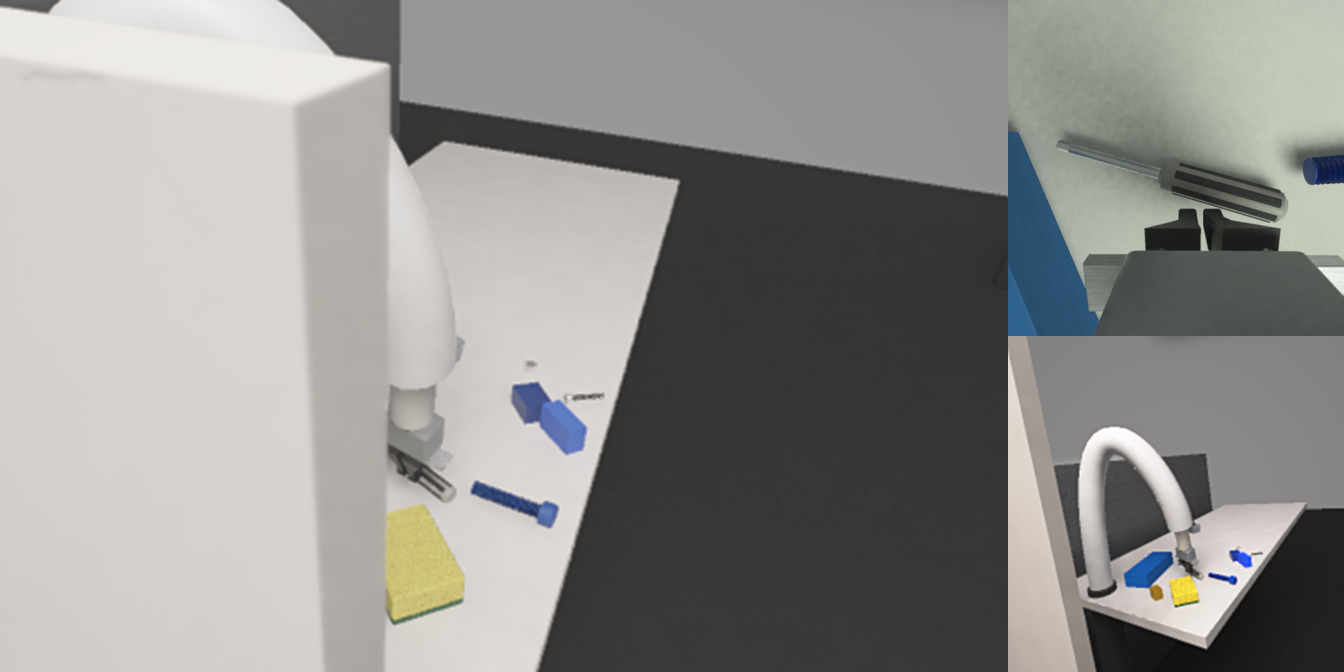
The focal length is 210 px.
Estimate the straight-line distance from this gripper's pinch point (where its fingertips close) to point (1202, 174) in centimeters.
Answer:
2.5

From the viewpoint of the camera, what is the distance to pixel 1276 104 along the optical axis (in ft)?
0.43

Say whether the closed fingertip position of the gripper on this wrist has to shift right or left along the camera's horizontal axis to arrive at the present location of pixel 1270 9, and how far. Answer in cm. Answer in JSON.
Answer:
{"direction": "right", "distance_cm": 4.4}

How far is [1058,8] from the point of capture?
152 mm

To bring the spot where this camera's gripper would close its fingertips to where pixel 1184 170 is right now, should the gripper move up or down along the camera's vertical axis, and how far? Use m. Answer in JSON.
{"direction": "up", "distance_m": 0.028}

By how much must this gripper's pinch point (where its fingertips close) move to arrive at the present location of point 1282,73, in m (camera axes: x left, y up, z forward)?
(-0.052, 0.087, 0.007)

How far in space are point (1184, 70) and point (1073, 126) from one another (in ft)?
0.29

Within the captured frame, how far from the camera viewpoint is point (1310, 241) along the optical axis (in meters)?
0.13

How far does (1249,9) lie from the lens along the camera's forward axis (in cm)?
13.1

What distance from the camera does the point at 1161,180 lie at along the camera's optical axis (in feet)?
0.41

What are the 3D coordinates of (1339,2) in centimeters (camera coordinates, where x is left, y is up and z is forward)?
(-9.6, 9.7, 12.2)

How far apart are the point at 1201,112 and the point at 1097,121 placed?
7.4 cm

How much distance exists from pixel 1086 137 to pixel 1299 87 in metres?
0.14

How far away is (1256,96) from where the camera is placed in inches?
5.20

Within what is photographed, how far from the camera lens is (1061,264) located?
14.6cm

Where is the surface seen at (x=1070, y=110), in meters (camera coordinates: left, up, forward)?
(0.078, 0.042, 0.154)

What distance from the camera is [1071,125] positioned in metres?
0.15

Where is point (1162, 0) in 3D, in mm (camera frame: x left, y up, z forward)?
(9, 112, 140)

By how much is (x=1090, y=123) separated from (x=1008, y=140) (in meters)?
0.06

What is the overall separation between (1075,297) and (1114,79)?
15.5 centimetres

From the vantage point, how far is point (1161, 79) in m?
0.14

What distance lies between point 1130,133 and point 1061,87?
0.209ft
